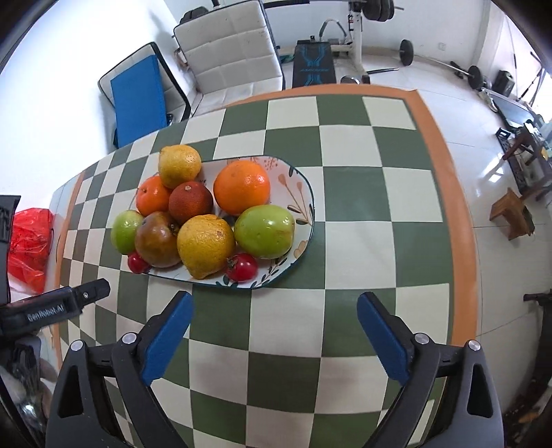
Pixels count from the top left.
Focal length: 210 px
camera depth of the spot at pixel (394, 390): 6.4in.
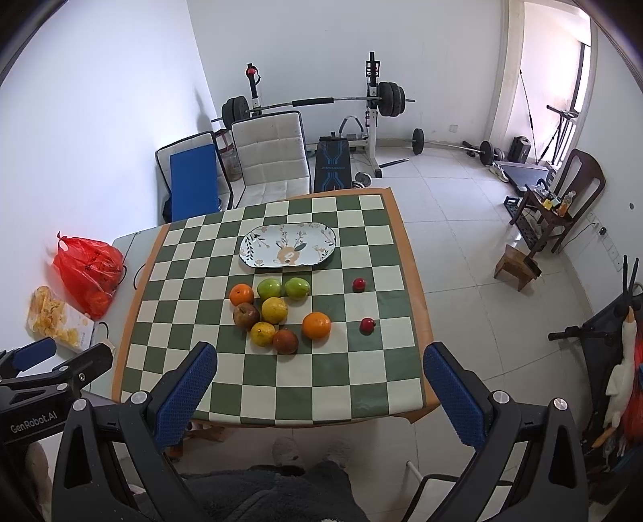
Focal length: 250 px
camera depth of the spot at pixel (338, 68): 66.2in.
